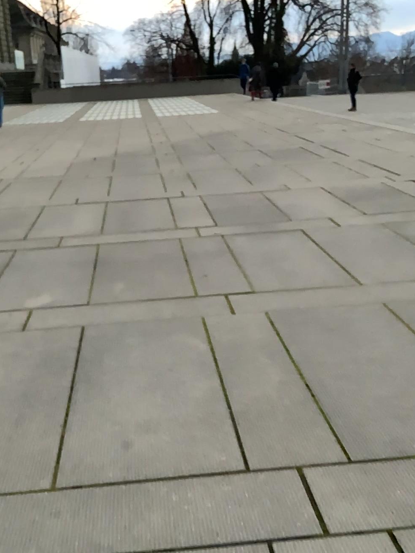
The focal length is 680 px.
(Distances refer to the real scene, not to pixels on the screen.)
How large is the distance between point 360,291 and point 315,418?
1752 mm

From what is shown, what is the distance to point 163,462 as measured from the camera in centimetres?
272

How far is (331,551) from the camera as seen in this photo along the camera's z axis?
219 cm

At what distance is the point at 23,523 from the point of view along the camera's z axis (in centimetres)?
238

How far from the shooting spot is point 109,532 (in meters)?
2.32

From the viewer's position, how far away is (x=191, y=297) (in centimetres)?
463

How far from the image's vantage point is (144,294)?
472 cm

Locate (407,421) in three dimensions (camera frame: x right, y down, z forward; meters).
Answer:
(0.86, 0.62, 2.96)

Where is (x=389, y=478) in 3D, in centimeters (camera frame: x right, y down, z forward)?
(67, 75, 256)

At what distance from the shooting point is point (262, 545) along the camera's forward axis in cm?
223

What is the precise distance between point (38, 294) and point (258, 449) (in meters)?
2.52

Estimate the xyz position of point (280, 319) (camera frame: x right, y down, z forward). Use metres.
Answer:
(0.45, 0.26, 4.17)

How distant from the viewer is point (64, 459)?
9.04 ft

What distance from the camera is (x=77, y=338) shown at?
401 cm

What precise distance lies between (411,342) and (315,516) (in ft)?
5.45

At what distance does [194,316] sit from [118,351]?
0.66 metres
